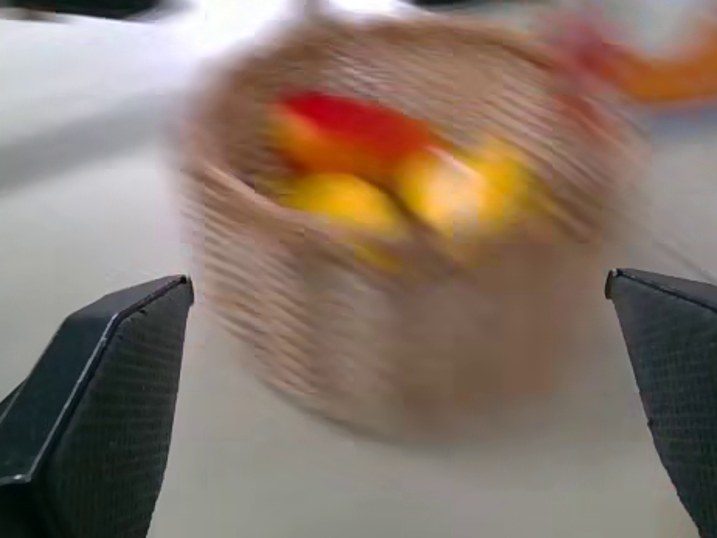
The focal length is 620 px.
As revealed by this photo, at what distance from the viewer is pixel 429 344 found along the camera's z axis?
223 mm

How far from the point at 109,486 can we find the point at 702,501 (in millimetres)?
73

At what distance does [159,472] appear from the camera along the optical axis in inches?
3.31

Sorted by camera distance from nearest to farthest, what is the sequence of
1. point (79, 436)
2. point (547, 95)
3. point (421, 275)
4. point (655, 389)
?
point (79, 436)
point (655, 389)
point (421, 275)
point (547, 95)

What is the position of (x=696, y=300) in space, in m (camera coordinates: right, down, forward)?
(0.044, 0.004, 0.081)

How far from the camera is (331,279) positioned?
0.648 ft

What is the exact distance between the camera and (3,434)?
2.34 inches

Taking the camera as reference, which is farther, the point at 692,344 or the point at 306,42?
the point at 306,42

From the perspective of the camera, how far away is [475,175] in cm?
30.2

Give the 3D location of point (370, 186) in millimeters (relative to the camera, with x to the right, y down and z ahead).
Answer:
(6, -42, 310)

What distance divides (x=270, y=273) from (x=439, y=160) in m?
0.141

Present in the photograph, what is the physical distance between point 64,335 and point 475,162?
0.265 meters

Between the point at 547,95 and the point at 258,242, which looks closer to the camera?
the point at 258,242

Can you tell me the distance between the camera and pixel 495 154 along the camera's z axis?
0.314m

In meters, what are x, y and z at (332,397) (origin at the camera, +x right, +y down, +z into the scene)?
(-0.010, 0.050, 0.238)

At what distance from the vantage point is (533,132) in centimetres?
29.2

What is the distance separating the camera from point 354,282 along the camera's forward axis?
0.197 meters

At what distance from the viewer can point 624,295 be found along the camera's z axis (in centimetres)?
10.1

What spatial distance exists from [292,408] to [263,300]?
0.057m

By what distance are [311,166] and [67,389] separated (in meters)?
0.262

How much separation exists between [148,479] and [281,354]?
150mm

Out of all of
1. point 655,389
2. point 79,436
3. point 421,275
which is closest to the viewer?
point 79,436

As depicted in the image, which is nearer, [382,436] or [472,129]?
[382,436]
